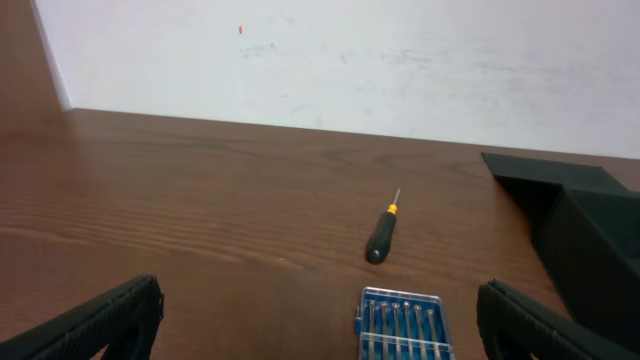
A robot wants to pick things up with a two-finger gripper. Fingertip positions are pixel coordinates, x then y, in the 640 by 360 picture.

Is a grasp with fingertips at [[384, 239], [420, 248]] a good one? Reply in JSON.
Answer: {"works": false, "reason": "finger_hits_object"}

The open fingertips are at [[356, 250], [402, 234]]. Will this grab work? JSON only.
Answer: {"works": true}

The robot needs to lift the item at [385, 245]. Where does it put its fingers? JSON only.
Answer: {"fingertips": [[367, 229], [401, 238]]}

